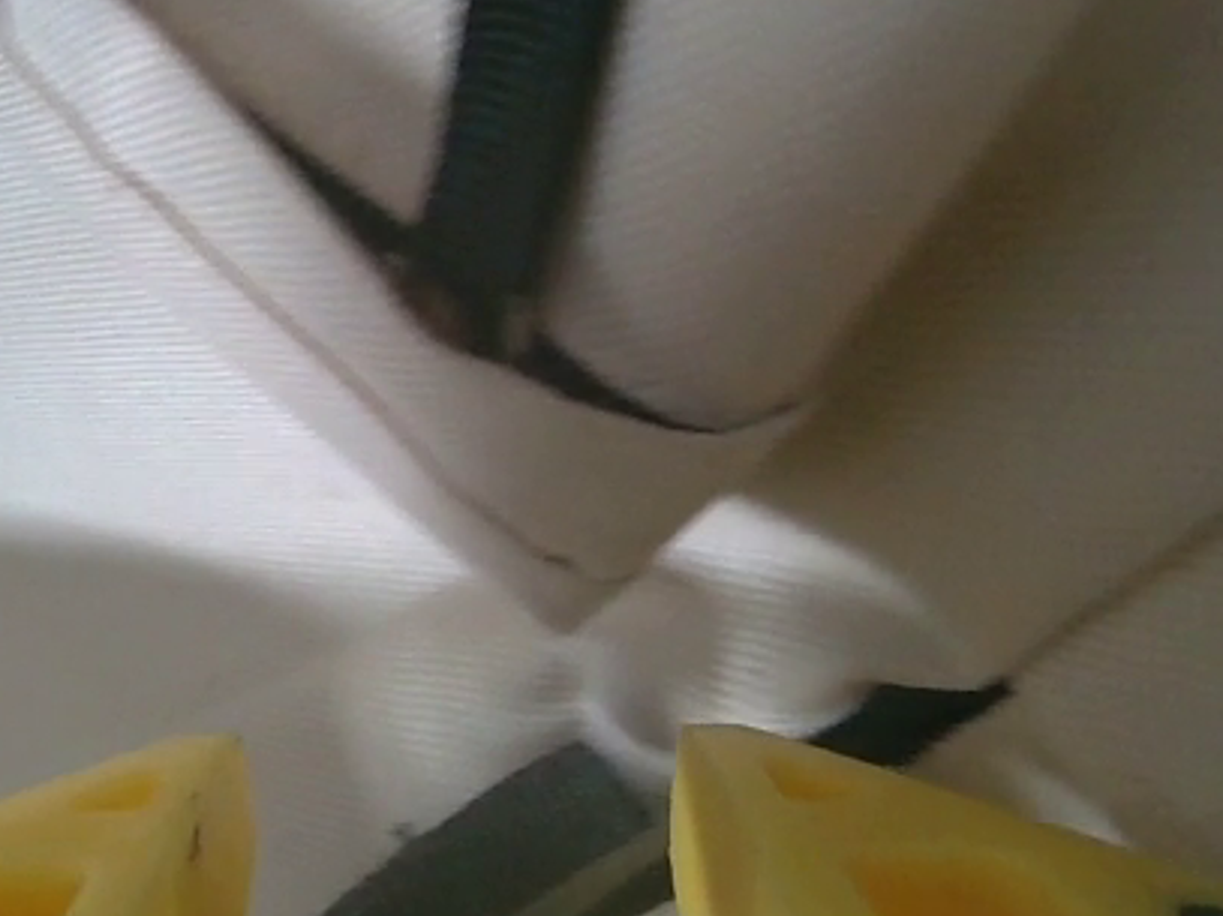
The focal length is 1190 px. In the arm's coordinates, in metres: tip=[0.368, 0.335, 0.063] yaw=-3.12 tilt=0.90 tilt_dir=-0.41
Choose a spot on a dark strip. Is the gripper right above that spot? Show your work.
Dark strip: at (467, 899)
Spot straight below the gripper: (653, 705)
Error right in the picture ≈ -0.014 m
Error up in the picture ≈ -0.021 m
Picture right, in the arm's axes = (cos(yaw), sin(yaw)) = (cos(-3.12), sin(-3.12)) = (-1.000, -0.022)
Picture up, in the arm's axes = (-sin(yaw), cos(yaw)) = (0.022, -1.000)
Move = error right × picture right + error up × picture up = -0.014 × (-1.000, -0.022) + (-0.021) × (0.022, -1.000) = (0.014, 0.021) m
New position = tip + move = (0.368, 0.335) + (0.014, 0.021) = (0.382, 0.356) m
Length of the move = √(0.014² + 0.021²) = 0.025 m
Lined up (within 0.02 m)? 0.025 ≥ 0.02, so no
